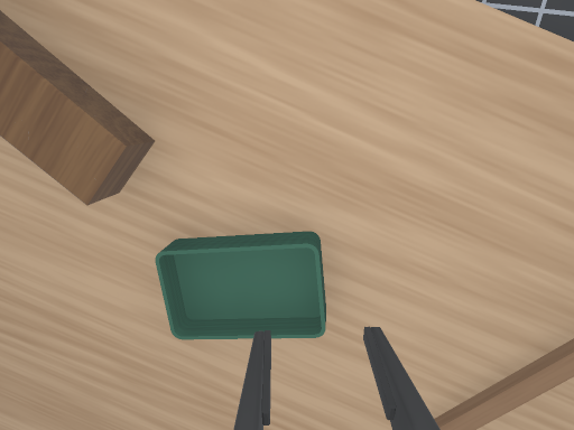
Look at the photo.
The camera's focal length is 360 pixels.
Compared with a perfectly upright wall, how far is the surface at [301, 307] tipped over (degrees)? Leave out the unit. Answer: 90
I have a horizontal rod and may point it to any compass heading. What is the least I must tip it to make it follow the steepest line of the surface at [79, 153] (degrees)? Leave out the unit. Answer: 0
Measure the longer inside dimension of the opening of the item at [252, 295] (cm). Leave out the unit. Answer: 6
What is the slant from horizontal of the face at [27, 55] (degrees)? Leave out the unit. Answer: 89
